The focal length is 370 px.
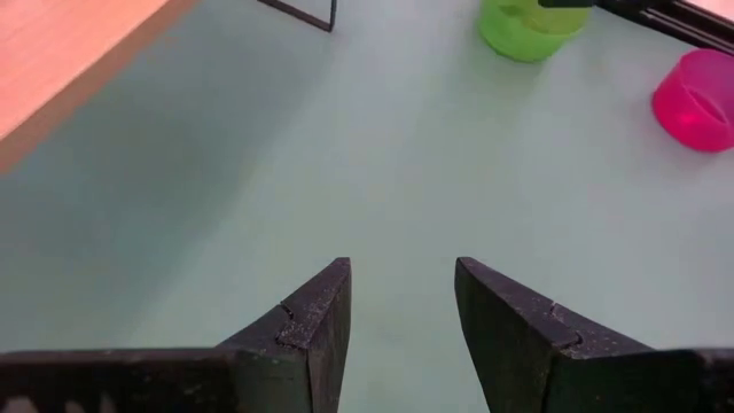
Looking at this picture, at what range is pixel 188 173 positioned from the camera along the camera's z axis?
0.989 ft

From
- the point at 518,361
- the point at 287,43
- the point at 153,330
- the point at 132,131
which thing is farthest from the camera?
the point at 287,43

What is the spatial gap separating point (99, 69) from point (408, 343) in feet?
0.795

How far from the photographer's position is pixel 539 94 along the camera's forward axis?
0.407 meters

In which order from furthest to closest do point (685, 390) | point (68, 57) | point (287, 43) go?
1. point (287, 43)
2. point (68, 57)
3. point (685, 390)

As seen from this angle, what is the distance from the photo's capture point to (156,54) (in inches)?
13.78

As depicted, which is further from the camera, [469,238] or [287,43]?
[287,43]

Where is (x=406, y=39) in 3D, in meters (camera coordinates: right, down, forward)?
(0.041, -0.190, 0.412)

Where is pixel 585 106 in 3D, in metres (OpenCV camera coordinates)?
(0.240, -0.116, 0.410)

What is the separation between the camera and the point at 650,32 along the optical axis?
492mm

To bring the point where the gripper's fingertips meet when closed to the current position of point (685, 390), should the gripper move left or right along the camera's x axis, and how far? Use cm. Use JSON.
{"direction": "right", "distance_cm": 2.2}

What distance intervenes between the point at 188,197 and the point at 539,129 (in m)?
0.341

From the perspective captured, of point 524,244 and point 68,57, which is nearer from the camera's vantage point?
point 68,57

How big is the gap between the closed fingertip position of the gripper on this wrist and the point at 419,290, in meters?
0.187

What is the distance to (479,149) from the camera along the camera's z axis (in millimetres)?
359

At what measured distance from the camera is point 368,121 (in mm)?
354

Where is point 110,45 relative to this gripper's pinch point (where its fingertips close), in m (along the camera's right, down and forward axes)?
(-0.125, -0.092, 0.053)

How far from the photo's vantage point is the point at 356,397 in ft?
0.819

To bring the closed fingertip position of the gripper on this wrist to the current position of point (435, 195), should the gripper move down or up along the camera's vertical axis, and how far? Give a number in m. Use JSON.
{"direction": "up", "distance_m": 0.032}

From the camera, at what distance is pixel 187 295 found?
26.1cm

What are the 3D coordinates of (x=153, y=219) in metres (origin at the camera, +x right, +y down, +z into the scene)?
(-0.165, 0.007, 0.281)

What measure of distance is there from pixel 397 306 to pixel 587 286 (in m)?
0.168

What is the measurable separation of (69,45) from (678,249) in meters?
0.471

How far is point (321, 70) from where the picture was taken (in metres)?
0.372

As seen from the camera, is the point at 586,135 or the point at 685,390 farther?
the point at 586,135

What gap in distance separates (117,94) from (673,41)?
662mm

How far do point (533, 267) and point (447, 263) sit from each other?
76mm
